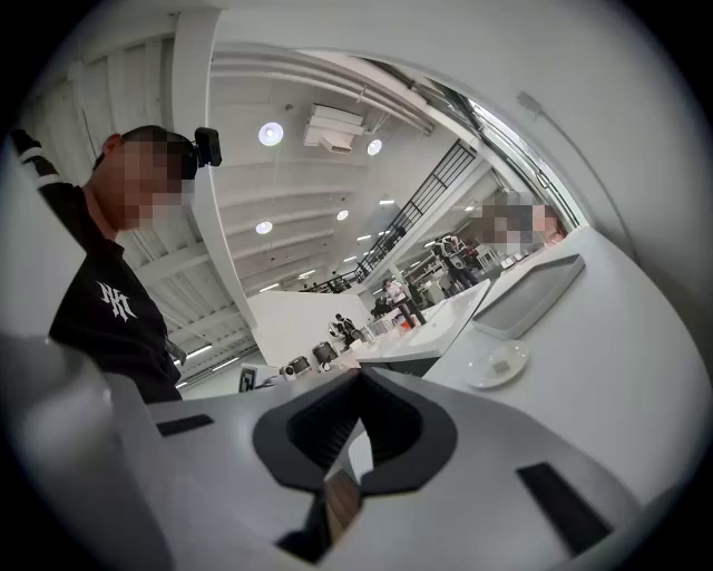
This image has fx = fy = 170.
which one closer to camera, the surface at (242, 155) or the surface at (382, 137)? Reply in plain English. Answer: The surface at (242, 155), by the look of it.
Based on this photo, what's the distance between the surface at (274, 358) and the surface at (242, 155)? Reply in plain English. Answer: I'd say 4.80m.
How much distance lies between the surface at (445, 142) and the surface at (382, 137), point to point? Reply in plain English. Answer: The distance is about 1.84m.
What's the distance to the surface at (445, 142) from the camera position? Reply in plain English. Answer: It's roughly 3.63m from the lens.
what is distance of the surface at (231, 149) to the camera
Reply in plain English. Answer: The depth is 2.41m.
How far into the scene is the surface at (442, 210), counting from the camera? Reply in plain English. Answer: Roughly 4.56m.
